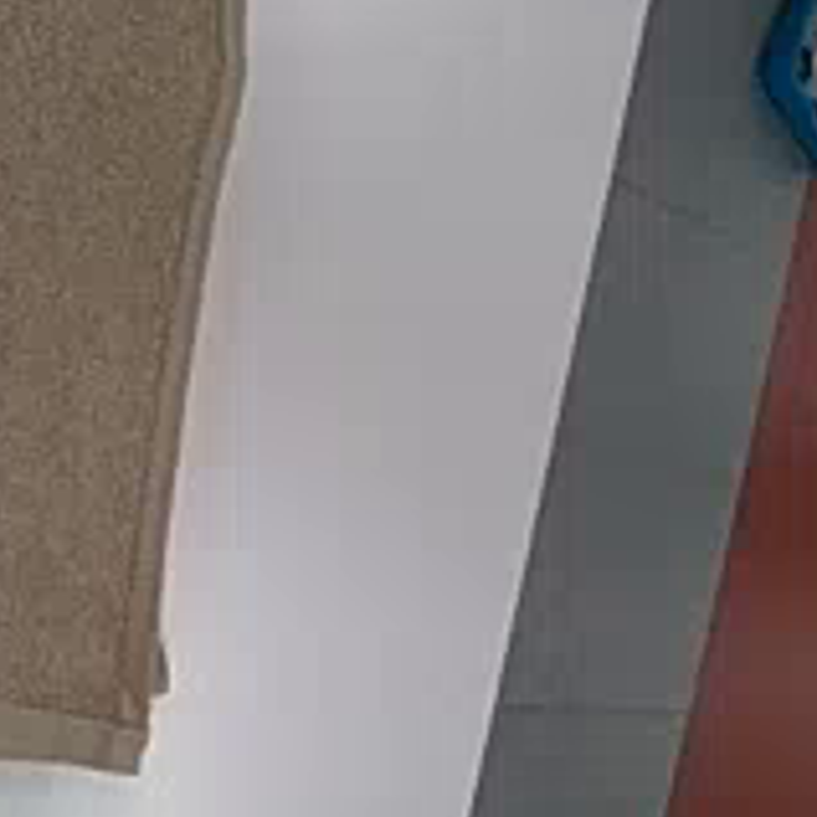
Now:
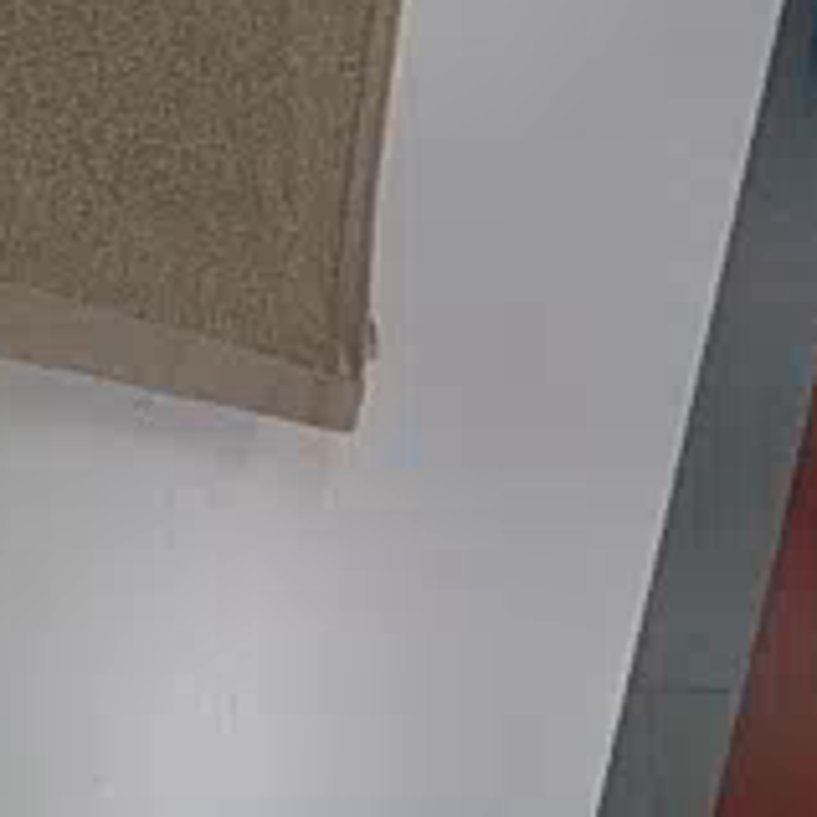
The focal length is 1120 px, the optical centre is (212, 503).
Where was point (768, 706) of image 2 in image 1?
[712, 728]
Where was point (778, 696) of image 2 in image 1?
[723, 717]
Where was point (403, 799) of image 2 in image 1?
out of view
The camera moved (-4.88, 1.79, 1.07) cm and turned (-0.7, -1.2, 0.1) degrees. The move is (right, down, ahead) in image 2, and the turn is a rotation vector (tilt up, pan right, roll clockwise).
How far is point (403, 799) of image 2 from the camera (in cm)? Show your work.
Match in image 1: out of view, so can't triangulate
Depth ≈ 37.3 cm
